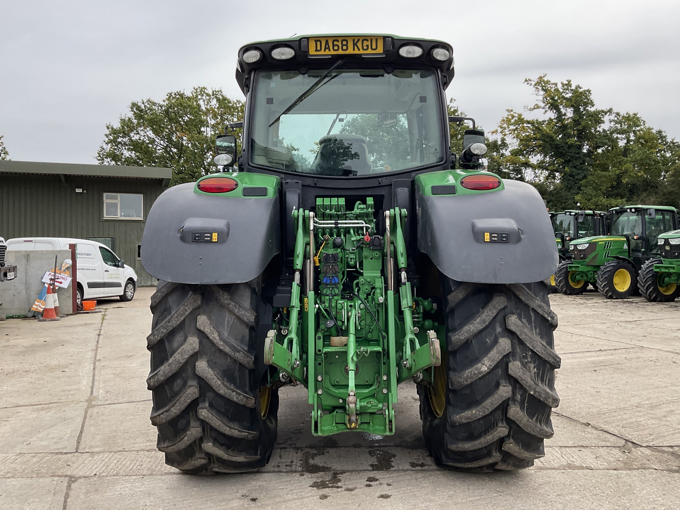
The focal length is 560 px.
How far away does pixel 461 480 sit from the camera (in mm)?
3207

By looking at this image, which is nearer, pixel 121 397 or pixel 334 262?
pixel 334 262

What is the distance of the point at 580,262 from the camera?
55.7ft

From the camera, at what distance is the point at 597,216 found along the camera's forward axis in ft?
60.7

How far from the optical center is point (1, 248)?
11.0 m

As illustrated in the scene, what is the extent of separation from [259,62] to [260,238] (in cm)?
145

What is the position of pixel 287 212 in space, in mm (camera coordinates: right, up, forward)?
(-342, 279, 3634)

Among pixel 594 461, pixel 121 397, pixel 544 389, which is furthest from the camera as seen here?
pixel 121 397

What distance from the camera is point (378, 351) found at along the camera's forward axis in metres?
3.11

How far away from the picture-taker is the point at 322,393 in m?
3.09

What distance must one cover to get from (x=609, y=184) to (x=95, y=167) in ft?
106

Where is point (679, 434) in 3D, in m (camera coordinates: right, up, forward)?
(2.56, -1.35, 4.20)

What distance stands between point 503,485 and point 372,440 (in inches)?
43.0

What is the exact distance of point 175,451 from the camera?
303 centimetres

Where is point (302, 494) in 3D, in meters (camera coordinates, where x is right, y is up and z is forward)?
(-0.21, -1.33, 3.09)

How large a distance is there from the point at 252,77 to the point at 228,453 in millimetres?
2483

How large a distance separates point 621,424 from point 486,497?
81.0 inches

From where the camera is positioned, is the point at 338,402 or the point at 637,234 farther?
the point at 637,234

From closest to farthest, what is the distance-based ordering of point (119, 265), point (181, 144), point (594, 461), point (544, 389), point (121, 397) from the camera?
point (544, 389)
point (594, 461)
point (121, 397)
point (119, 265)
point (181, 144)

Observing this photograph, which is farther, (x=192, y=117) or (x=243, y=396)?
(x=192, y=117)

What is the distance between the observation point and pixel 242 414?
118 inches

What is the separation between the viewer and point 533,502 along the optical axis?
2.95m

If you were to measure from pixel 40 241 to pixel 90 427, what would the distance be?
1096cm
